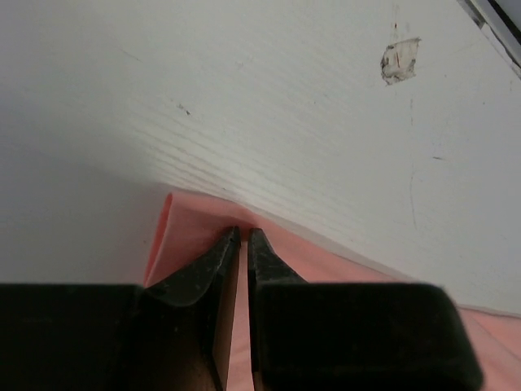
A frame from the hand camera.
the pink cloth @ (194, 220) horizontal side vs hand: left
